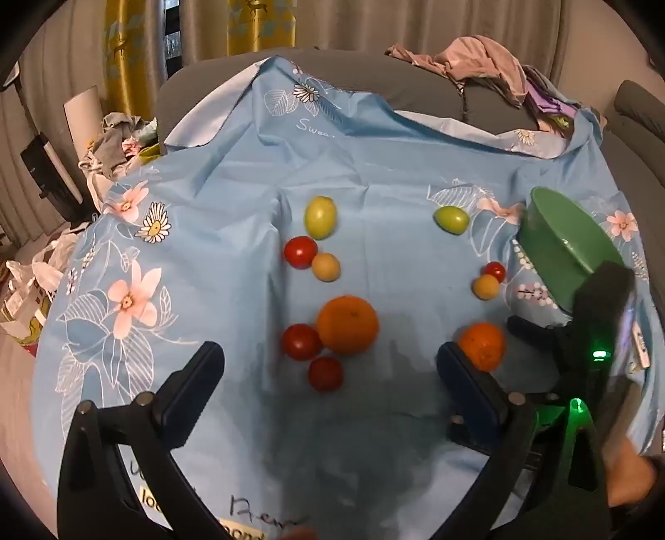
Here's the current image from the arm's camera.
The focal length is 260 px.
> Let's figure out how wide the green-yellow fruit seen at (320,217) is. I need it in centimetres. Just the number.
3.6
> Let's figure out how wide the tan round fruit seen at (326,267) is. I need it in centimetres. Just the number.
2.7
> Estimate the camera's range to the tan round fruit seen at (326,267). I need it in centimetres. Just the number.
22.7
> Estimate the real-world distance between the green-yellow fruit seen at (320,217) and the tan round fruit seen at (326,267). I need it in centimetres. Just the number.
6.7
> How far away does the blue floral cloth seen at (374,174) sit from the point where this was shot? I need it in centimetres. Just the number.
36.2
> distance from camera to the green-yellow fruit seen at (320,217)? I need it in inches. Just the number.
10.5
